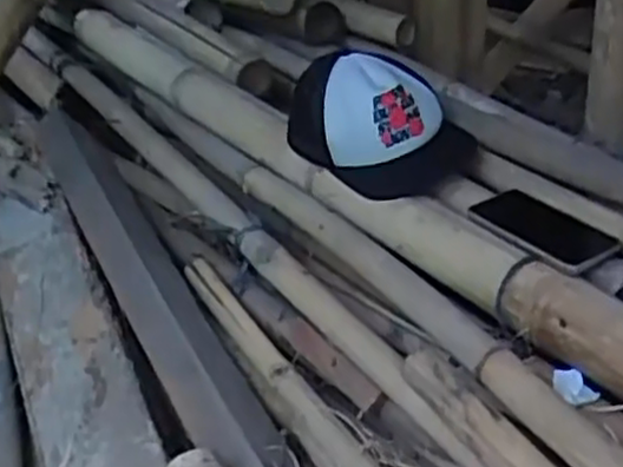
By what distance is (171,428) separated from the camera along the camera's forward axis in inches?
32.06

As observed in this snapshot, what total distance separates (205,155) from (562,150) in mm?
548

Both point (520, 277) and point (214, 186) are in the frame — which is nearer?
point (520, 277)

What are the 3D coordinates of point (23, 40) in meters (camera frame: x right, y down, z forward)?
(-0.519, -0.351, 1.591)

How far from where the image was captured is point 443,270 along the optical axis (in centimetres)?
92.4

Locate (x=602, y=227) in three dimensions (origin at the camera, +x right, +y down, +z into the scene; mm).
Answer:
(305, -7, 864)

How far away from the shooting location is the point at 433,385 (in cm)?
75.4

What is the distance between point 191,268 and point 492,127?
41.9 cm

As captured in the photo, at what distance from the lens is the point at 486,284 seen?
87.3 centimetres

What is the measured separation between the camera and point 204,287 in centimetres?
106.4

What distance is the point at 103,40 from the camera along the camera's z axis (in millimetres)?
1476

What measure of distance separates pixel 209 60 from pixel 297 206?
0.42m

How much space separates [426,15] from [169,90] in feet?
1.37

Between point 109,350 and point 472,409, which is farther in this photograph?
point 109,350

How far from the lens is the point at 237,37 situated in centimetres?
147.3

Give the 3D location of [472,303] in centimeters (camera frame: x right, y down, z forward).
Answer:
(17.2, 7.4, 88.8)

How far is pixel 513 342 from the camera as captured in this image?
0.85 m

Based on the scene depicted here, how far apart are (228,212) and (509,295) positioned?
45.1 centimetres

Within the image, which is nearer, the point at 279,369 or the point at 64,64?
the point at 279,369

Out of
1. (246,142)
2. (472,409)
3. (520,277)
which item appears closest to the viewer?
(472,409)

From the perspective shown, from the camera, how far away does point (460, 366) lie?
0.84 m

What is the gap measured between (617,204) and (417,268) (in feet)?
0.75

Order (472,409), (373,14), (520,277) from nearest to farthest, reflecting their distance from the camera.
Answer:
(472,409)
(520,277)
(373,14)
